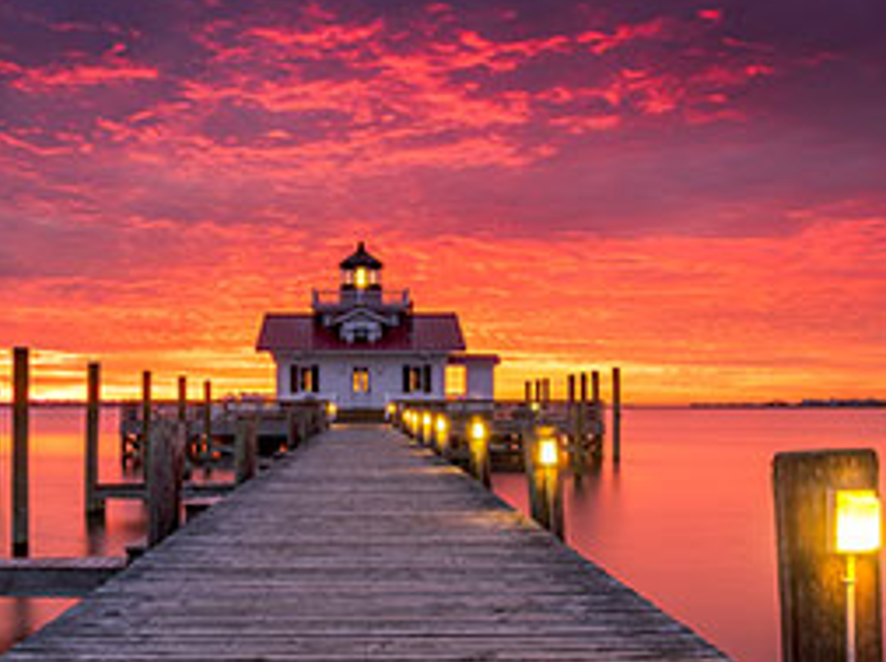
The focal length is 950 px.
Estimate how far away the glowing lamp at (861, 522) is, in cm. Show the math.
Edge pixels: (858, 489), (858, 555)
Physical size ≈ 29.2 cm
Size in the image = 555 − 489 = 66 px
Depth = focal length × physical size ÷ size in the image = 950 × 29.2 ÷ 66 = 420.3 cm
